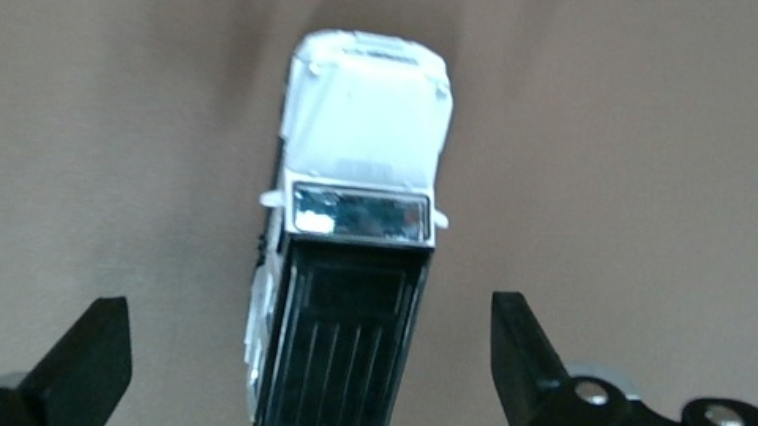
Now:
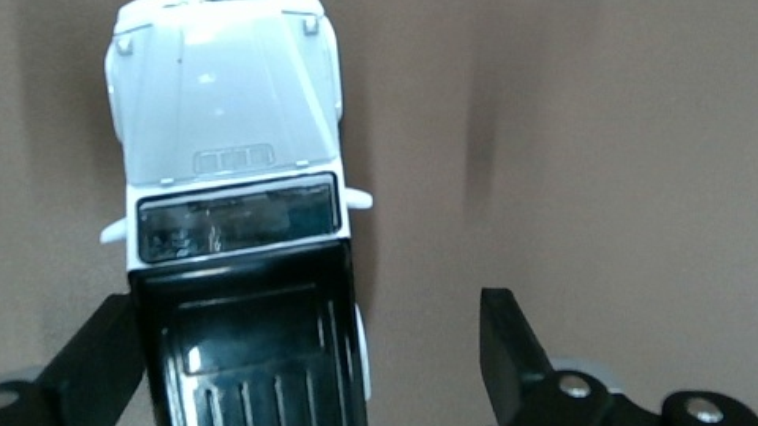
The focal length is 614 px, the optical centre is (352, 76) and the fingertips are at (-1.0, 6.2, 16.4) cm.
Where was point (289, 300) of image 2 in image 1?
[384, 278]
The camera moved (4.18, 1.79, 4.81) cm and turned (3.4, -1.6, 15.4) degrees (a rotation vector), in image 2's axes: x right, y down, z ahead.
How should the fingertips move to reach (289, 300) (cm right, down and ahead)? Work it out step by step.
In image 1: (384, 278)
Lens distortion: small
With the camera's turn undone = (384, 278) rotated by (-3.4, 1.6, -15.4) degrees = (461, 301)
Disparity in x = 461 − 289 = 172 px
Pixels from centre = 461 − 352 = 109 px
Depth = (focal length × move right − pixels from centre × move ahead) / disparity = (614 × 4.18 − 109 × 4.81) / 172 = (2566.52 − 524.29) / 172 = 2042.23 / 172 = 11.9 cm
Right of the camera = (x − centre x) × depth / focal length = (289 − 352) × 11.9 / 614 = -1.2 cm
Down from the camera = (y − centre y) × depth / focal length = (300 − 76) × 11.9 / 614 = 4.3 cm
Offset = (right, down, depth) − fingertips = (-1.2, 4.3, 11.9) − (-1.0, 6.2, 16.4) = (-0.2, -1.9, -4.5) cm
Between the fingers? no
